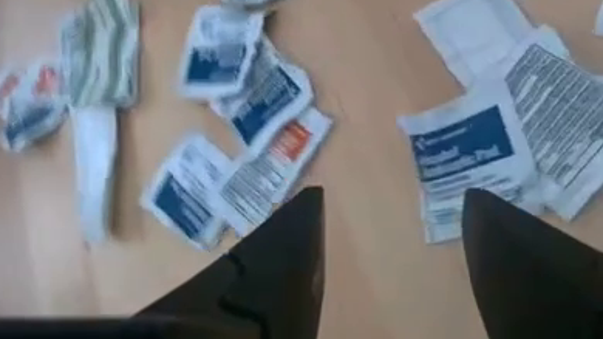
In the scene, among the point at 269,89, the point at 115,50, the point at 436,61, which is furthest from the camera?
the point at 115,50

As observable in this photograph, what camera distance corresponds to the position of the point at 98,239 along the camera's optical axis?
26.7 cm

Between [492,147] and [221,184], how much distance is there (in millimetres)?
122

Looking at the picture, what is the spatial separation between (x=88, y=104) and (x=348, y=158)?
162mm

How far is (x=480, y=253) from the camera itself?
0.320 ft

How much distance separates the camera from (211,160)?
243 millimetres

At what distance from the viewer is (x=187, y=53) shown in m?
0.26

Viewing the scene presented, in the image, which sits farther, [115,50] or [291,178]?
[115,50]

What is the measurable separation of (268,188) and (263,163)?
0.01 metres

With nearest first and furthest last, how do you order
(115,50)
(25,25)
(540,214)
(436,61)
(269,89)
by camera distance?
(540,214) → (436,61) → (269,89) → (115,50) → (25,25)

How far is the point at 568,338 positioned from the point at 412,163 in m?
0.13

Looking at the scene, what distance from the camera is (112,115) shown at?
0.28 meters

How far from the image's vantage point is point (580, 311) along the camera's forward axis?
62 millimetres

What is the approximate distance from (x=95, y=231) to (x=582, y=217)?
0.742 ft

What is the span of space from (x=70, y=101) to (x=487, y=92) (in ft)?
0.77

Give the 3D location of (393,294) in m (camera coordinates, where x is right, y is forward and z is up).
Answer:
(0.034, 0.186, -0.046)

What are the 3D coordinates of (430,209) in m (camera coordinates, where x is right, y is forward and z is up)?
(0.048, 0.183, -0.015)

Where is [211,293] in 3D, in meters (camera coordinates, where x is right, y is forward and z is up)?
(-0.011, 0.066, -0.015)

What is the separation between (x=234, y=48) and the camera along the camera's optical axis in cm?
24.3

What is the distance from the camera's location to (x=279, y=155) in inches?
8.78

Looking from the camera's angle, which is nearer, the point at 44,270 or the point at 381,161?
the point at 381,161

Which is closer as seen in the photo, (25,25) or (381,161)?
(381,161)

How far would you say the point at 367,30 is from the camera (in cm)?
21.1
